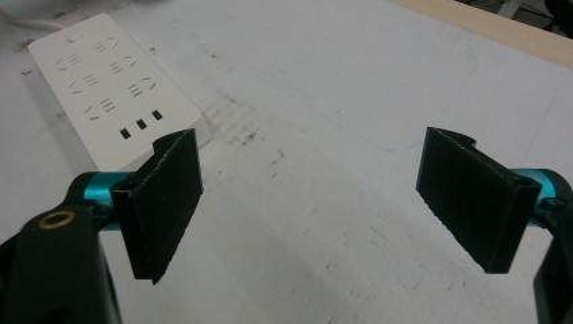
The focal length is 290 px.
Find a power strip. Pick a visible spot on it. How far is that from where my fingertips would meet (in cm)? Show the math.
Where the fingertips would meet: pixel (309, 178), depth ≈ 11.2 cm
Power strip: pixel (126, 104), depth ≈ 24.6 cm
Forward = object depth − fingertip depth = 24.6 − 11.2 = 13.4 cm
Right of the fingertips ≈ -14.3 cm
Down from the fingertips ≈ -5.5 cm
Total distance = √(forward² + right² + down²) = √(13.4² + (-14.3)² + (-5.5)²) = 20.4 cm
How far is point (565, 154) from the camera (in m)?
0.232
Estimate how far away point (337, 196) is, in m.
0.223
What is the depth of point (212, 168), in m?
0.242
